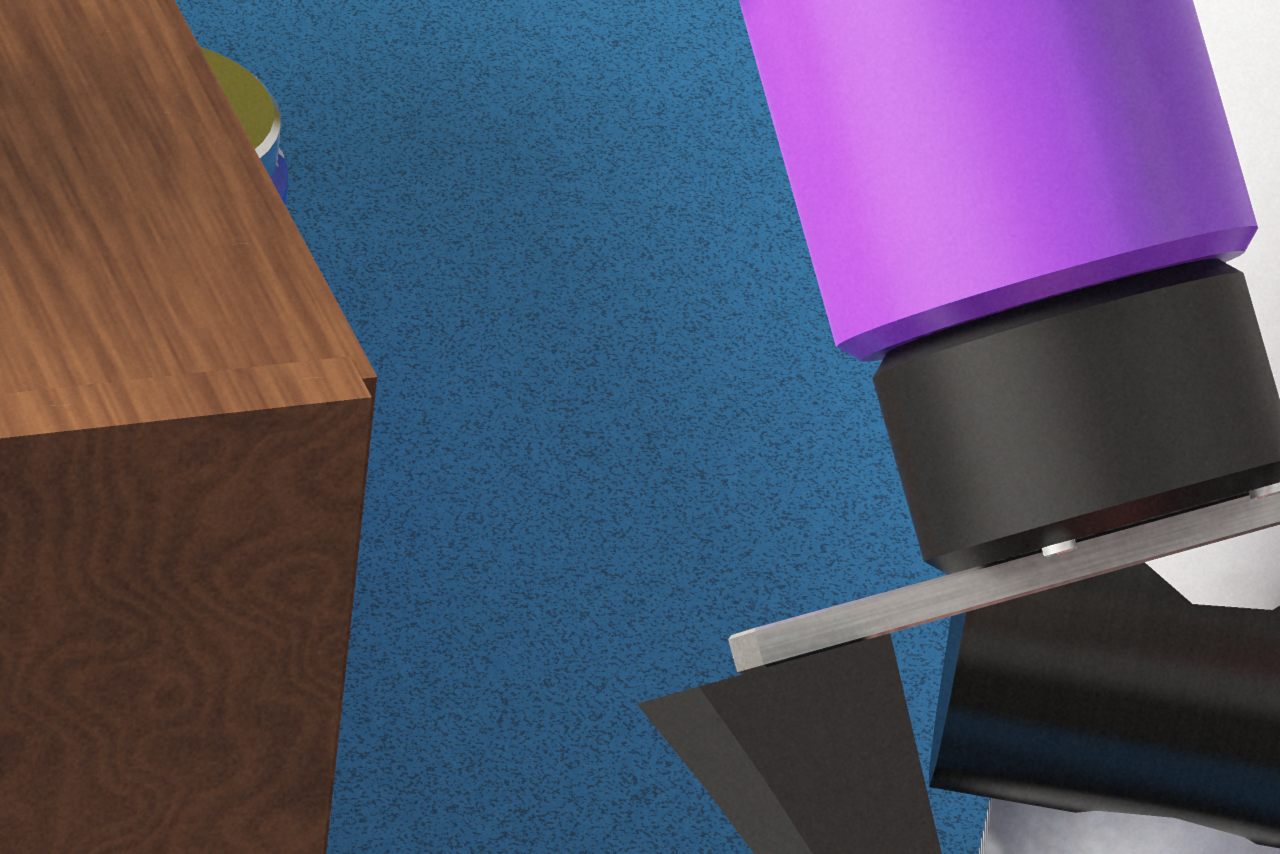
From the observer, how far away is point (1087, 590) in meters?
1.10

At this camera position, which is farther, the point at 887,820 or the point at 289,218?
the point at 289,218

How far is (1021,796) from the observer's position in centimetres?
113.6

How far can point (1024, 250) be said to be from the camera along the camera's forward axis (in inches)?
27.78

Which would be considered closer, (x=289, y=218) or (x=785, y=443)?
(x=289, y=218)

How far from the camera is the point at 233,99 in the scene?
138.6 cm

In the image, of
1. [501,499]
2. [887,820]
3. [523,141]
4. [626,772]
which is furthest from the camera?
[523,141]

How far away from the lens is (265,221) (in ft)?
3.30

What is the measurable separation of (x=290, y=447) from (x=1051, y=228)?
0.28 meters

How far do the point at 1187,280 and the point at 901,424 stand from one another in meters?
0.05

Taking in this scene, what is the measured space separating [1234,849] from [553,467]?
1.216 ft

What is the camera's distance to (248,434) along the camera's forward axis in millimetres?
953

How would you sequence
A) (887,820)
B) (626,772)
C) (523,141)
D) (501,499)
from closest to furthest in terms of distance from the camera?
(887,820) < (626,772) < (501,499) < (523,141)

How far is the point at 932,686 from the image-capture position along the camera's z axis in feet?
4.57

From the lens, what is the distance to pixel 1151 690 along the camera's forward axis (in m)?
1.10

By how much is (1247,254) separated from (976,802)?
13.54 inches

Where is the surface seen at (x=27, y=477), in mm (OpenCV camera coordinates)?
(-118, 10, 940)

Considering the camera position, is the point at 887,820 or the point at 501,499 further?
the point at 501,499

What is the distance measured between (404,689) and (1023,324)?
670 mm

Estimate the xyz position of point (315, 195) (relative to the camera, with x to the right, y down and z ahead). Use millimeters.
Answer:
(-104, -74, 1566)

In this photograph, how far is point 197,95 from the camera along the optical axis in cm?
104.3

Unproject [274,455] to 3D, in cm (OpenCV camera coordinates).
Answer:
(-7.2, 0.6, 95.8)

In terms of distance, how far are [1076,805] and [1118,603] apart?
6.3 cm
